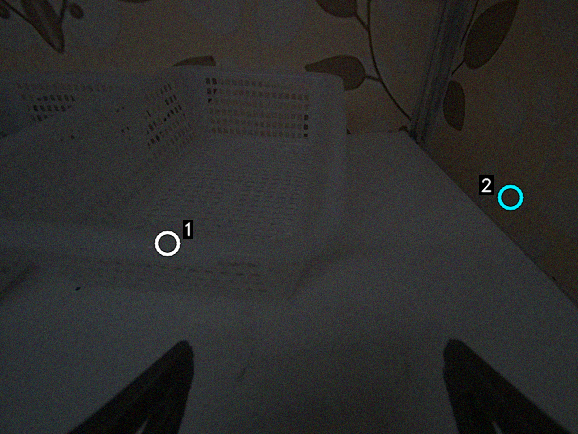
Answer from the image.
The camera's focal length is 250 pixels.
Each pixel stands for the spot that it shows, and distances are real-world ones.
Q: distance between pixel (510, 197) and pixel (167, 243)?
Just about 416 millimeters.

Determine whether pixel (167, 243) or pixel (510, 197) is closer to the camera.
It's pixel (167, 243).

